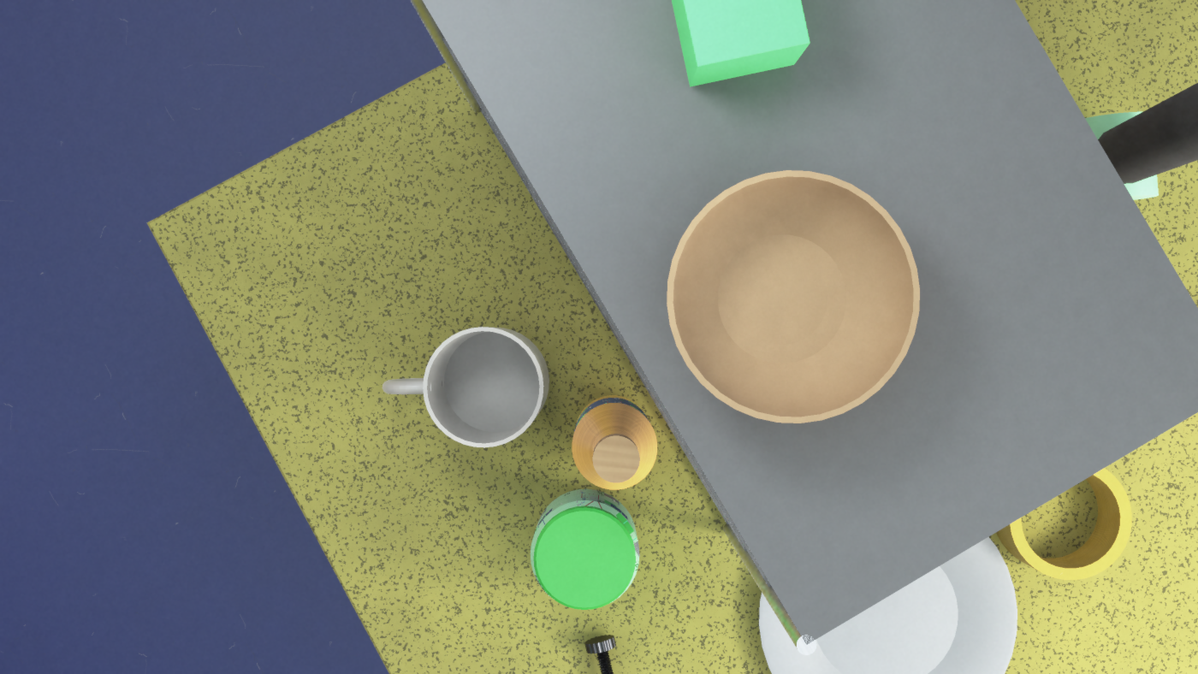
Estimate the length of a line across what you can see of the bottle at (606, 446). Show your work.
Actual size ~ 5.9 cm
Endpoints: (575, 464), (650, 422)
Size in pixels = sqrt((650 - 575)**2 + (464 - 422)**2) = 86 px
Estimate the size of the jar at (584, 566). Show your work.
Actual size ~ 9.1 cm
Endpoints: (584, 489), (584, 609)
Size in pixels = 609 - 489 = 120 px
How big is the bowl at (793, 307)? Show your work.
Actual size ~ 11.9 cm
Endpoints: (793, 170), (793, 422)
Size in pixels = 422 - 170 = 252 px
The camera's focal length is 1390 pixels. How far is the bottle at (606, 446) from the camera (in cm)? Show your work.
Depth = focal length * actual size / size in pixels = 1390 * 5.9 / 86 = 95.4 cm
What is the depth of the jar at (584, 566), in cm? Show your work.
Depth = focal length * actual size / size in pixels = 1390 * 9.1 / 120 = 105.4 cm
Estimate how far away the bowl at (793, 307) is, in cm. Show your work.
Depth = focal length * actual size / size in pixels = 1390 * 11.9 / 252 = 65.6 cm
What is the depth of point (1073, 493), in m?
1.111
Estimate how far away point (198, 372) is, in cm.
179.9
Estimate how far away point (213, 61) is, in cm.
179.7
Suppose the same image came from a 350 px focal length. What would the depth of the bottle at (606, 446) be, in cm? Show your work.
Depth = focal length * actual size / size in pixels = 350 * 5.9 / 86 = 24.0 cm
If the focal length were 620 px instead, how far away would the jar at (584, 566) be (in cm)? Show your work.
Depth = focal length * actual size / size in pixels = 620 * 9.1 / 120 = 47.0 cm
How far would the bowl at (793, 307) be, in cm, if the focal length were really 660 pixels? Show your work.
Depth = focal length * actual size / size in pixels = 660 * 11.9 / 252 = 31.2 cm
